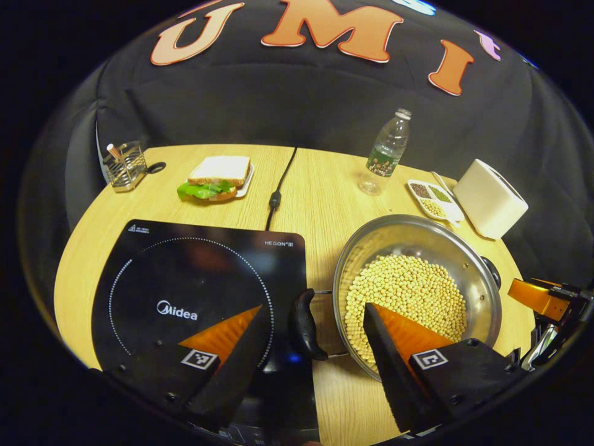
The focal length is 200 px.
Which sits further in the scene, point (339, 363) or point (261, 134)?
point (261, 134)

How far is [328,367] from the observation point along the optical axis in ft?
0.524

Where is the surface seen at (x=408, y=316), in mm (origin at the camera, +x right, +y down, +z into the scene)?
(147, 144, 210)

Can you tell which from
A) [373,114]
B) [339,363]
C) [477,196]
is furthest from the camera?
[373,114]

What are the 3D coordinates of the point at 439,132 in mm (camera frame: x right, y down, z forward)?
(478, -359, 484)

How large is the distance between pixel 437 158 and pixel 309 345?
2.560 ft

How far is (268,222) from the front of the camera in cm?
31.1

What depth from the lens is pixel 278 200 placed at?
0.334 meters

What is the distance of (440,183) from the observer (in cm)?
54.2

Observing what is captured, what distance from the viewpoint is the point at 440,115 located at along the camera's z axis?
1.405ft

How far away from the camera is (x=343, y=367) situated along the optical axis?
16.1cm

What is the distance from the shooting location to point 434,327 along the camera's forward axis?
0.189 metres

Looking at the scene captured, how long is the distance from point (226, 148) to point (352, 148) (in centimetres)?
39.2

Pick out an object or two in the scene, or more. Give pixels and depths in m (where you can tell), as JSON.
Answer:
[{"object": "steel pot", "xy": [408, 238], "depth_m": 0.271}, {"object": "water bottle", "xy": [386, 152]}, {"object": "wire holder", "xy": [124, 164]}, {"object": "black induction cooktop", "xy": [191, 279], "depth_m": 0.176}, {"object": "plate", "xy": [249, 183], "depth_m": 0.393}]

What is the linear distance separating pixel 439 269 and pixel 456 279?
41 millimetres

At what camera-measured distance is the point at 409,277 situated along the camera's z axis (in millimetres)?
257

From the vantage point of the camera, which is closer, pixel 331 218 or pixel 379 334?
pixel 379 334

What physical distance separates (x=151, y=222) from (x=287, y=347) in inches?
9.42
